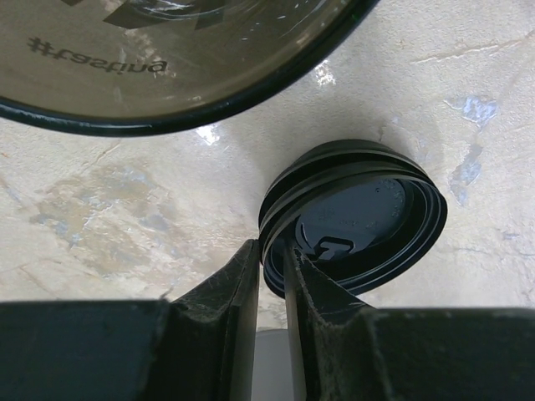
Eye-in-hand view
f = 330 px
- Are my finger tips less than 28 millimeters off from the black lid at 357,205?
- no
